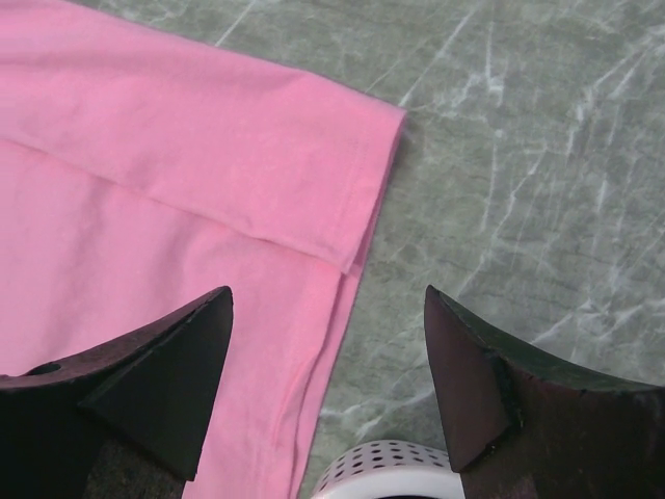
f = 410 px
Query: Sorting the image centre and the pink cloth at x=174, y=168 by x ascending, which comes first, the centre or the object?
Result: The object.
Query: For someone behind the camera facing the same way, is the pink cloth at x=174, y=168 on their right-hand side?
Result: No.
